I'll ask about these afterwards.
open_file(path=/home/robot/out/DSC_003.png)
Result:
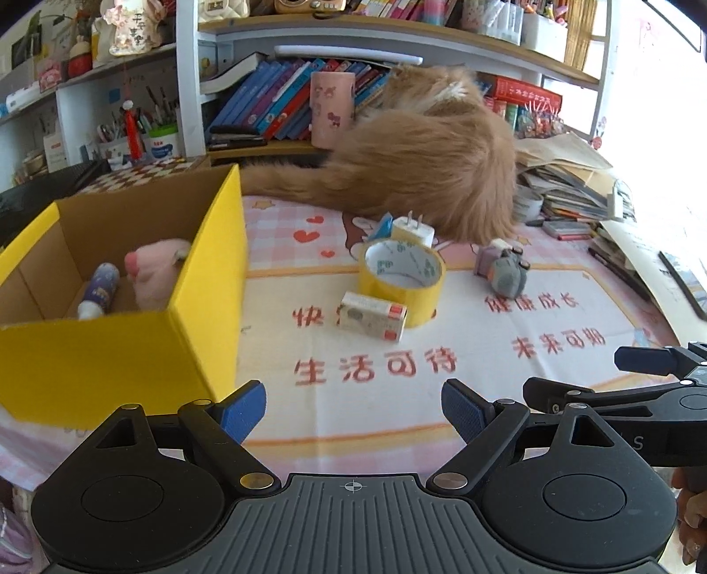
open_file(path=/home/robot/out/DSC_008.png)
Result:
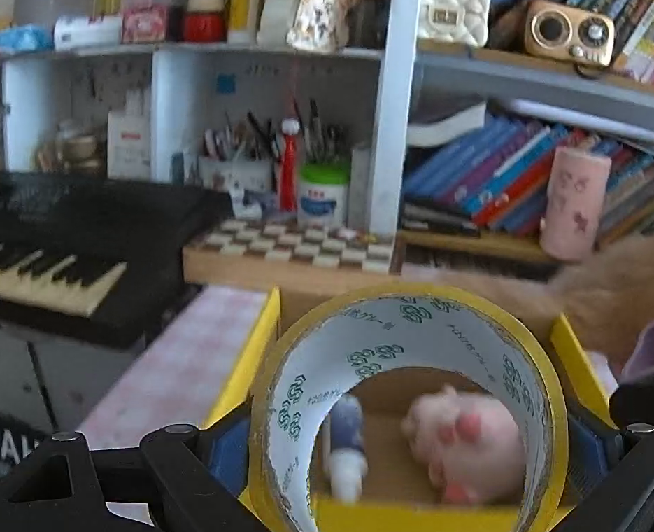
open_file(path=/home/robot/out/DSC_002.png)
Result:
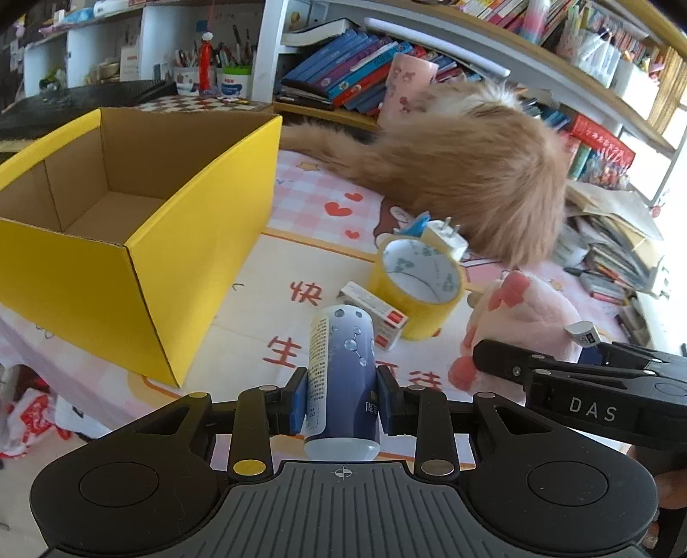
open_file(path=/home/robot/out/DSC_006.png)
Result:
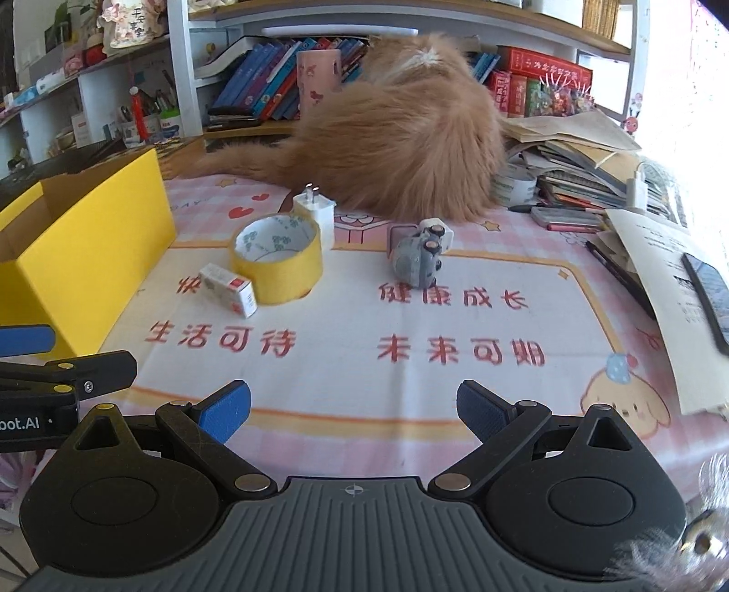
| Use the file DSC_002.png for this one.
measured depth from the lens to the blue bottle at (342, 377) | 12.6 cm |
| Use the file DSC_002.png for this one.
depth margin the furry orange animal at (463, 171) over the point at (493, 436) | 26.6 cm |
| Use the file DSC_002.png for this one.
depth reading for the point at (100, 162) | 28.0 cm |
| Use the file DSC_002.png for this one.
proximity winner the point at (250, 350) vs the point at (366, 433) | The point at (366, 433) |
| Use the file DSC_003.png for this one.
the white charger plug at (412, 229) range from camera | 33.4 cm |
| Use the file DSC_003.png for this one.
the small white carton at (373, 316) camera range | 27.0 cm |
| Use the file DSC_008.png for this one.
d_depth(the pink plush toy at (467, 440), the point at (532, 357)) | 21.1 cm |
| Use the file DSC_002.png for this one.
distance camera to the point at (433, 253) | 29.1 cm |
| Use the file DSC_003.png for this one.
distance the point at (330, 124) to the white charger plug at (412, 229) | 37.3 cm |
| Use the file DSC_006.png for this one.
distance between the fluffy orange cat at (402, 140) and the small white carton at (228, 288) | 24.3 cm |
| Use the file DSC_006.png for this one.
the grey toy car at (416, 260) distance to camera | 27.6 cm |
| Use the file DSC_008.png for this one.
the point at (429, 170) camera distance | 80.7 cm |
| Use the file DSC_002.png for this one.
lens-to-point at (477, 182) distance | 33.0 cm |
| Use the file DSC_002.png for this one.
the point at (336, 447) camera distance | 10.9 cm |
